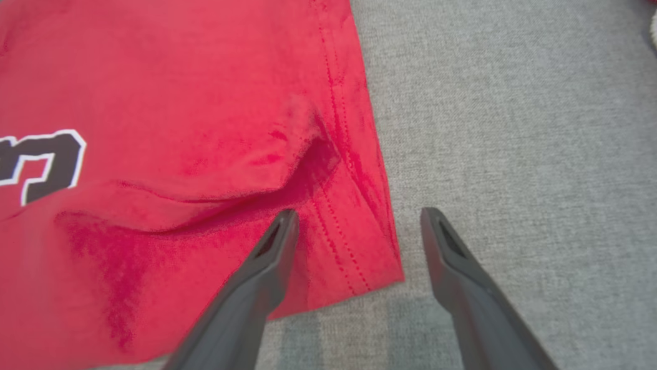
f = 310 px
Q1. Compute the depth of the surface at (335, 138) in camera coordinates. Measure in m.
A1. Approx. 0.130 m

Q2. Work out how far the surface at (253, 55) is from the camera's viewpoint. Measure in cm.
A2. Approx. 16.0 cm

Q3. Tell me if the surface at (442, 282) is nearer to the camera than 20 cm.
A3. Yes

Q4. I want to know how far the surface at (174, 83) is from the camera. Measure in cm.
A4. Approx. 16.2 cm

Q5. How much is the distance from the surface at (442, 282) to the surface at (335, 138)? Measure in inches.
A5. Approx. 2.9 in

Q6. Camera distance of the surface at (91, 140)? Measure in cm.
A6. Approx. 15.8 cm

